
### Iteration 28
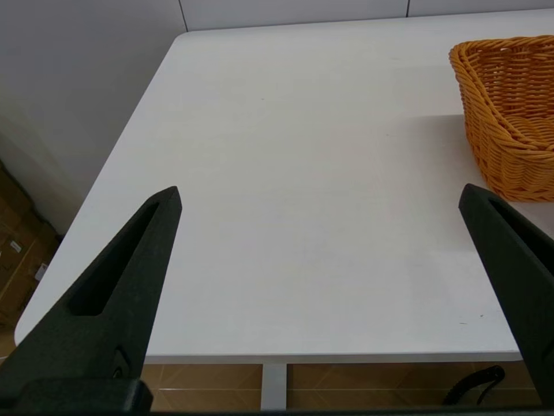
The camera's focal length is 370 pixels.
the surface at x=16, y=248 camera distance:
105.6 cm
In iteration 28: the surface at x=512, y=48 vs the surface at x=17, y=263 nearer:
The surface at x=512, y=48
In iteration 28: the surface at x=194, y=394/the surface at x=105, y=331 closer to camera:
The surface at x=105, y=331

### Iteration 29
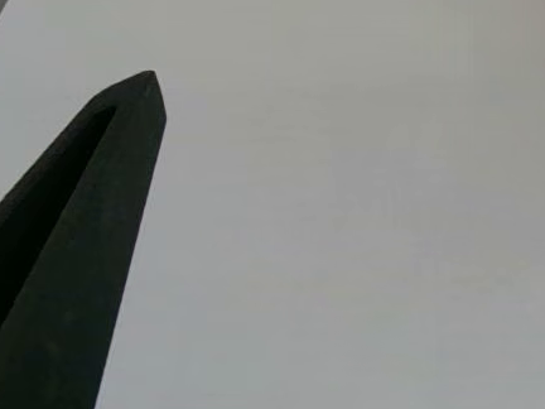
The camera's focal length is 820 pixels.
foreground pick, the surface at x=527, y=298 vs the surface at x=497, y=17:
The surface at x=527, y=298
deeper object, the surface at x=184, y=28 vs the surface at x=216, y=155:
The surface at x=184, y=28
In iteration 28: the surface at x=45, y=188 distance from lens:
104.6 cm
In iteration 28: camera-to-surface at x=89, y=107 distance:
83.9 cm
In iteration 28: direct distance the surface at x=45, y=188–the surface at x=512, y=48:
111.0 cm
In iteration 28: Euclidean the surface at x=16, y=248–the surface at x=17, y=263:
4.1 cm
